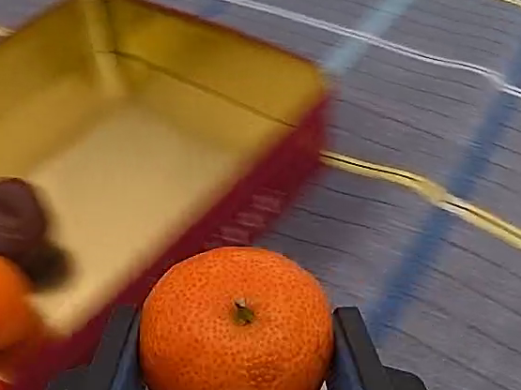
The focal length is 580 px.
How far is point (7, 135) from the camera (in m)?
0.31
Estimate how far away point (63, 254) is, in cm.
25.4
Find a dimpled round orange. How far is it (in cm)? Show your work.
Pixel: (235, 327)
Edges: (140, 341), (331, 341)
Apparent size = 331 - 140 = 191 px
Real size: about 3.5 cm
Distance from the camera = focal length * real size / apparent size = 580 * 3.5 / 191 = 10.6 cm
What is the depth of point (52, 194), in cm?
28.0
